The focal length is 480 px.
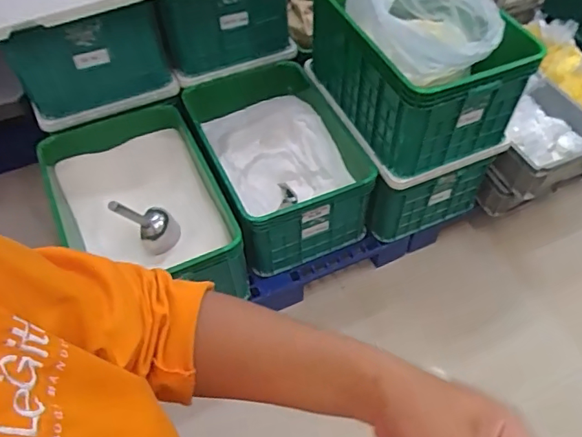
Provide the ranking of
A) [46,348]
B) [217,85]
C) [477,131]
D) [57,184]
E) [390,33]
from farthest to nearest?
[217,85], [57,184], [477,131], [390,33], [46,348]

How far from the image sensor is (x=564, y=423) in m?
1.421

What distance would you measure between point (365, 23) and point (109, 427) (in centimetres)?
136.1

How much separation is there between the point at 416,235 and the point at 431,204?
0.144 metres

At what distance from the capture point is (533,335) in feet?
5.271

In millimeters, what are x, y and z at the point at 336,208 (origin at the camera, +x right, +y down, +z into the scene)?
(140, -29, 1428)

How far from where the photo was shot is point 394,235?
1.624 metres

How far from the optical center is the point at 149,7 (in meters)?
1.388

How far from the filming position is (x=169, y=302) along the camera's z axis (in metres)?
0.403

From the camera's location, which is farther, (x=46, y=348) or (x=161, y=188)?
(x=161, y=188)

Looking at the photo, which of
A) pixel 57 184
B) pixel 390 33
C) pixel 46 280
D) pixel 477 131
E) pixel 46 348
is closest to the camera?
pixel 46 348

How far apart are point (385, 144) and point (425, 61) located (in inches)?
9.32

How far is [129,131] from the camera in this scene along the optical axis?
5.413 ft

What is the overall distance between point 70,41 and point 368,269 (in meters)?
1.178

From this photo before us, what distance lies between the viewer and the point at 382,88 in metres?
1.282

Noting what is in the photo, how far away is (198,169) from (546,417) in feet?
4.547

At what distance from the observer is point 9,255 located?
29.9 centimetres

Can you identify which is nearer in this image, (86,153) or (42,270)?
(42,270)

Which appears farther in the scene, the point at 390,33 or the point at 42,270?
the point at 390,33

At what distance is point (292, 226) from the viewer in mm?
1374

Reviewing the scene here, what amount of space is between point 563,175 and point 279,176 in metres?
0.974

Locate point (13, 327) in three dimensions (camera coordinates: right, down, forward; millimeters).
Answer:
(-146, 58, 262)

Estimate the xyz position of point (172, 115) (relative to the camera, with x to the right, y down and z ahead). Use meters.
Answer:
(-0.370, -0.324, 1.593)
